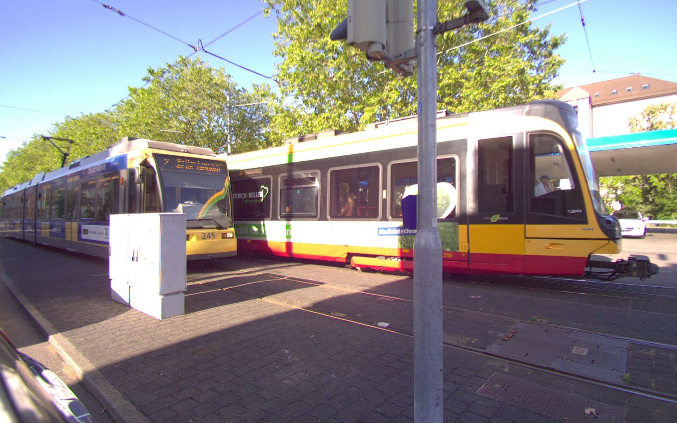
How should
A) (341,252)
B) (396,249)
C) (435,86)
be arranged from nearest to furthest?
(435,86), (396,249), (341,252)

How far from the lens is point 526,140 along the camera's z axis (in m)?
6.05

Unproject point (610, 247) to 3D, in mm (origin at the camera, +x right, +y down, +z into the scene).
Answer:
(4293, 567, 5448)

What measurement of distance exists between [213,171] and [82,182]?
4614mm

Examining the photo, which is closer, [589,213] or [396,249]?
[589,213]

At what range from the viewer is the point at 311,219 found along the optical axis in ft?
29.5

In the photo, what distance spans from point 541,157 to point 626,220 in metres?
2.83

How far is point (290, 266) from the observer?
9591 mm

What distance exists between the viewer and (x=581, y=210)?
562cm

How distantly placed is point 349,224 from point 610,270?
4.85 m

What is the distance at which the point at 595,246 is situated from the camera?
552 cm

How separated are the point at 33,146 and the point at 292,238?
233 ft

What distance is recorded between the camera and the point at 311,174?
8965 mm

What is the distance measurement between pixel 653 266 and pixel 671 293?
56 cm

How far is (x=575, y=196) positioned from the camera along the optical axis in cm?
566

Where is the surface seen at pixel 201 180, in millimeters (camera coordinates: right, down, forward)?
(-3561, -777, 9489)

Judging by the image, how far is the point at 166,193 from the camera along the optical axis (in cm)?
1003

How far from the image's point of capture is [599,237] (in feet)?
18.1

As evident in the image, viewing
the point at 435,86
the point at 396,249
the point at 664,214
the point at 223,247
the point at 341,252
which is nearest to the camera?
the point at 435,86

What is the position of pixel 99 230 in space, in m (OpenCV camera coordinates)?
(-6.35, 0.52, 9.58)

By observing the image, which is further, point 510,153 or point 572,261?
point 510,153

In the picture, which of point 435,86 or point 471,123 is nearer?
point 435,86

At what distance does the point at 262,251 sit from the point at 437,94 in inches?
351
